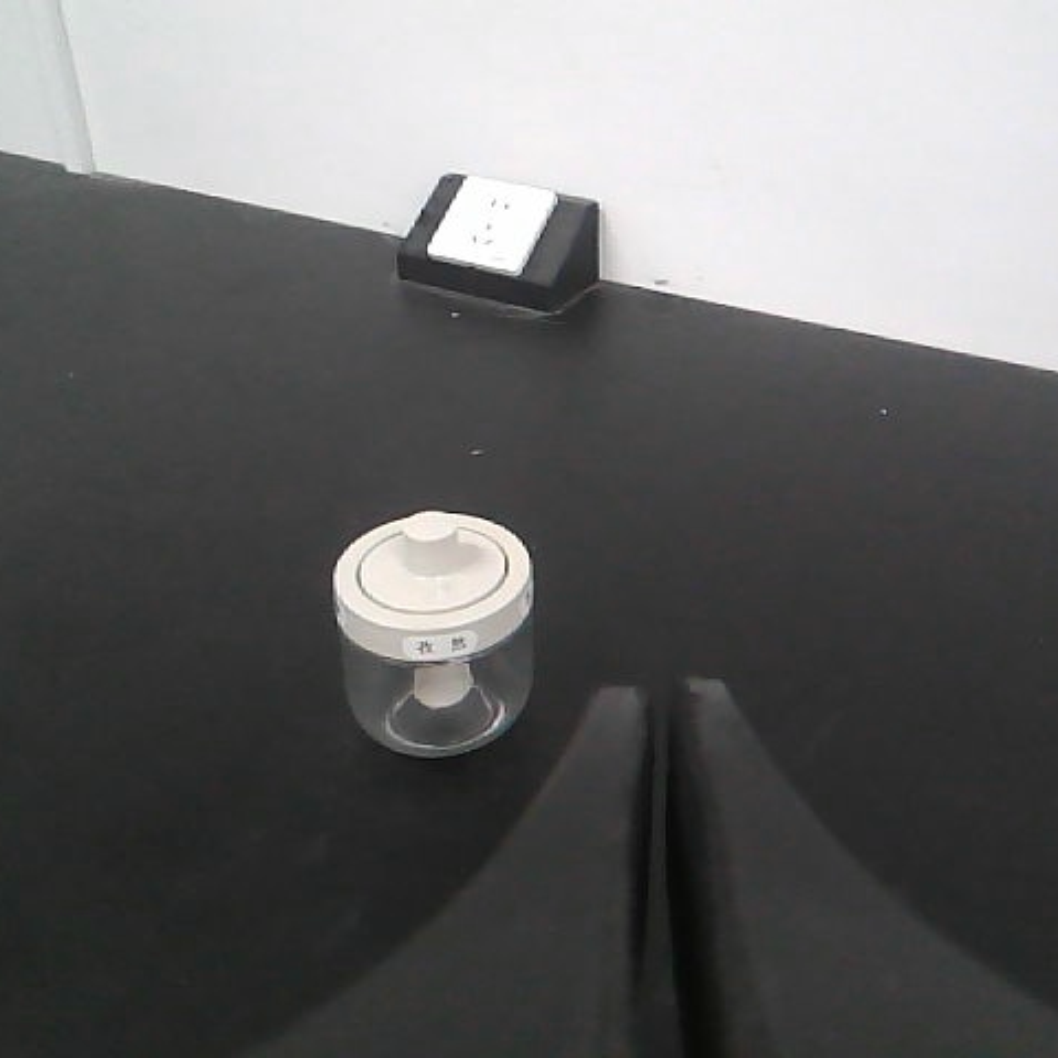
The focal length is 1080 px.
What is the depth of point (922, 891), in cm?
42.6
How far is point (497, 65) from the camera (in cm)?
88.7
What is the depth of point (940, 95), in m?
0.766
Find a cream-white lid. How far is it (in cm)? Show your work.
Pixel: (430, 585)
Edge pixels: (333, 586), (530, 586)
Size in pixels = 530 - 333 = 197 px
True size ≈ 7.8 cm
Depth = focal length × true size / size in pixels = 1080 × 7.8 / 197 = 42.8 cm
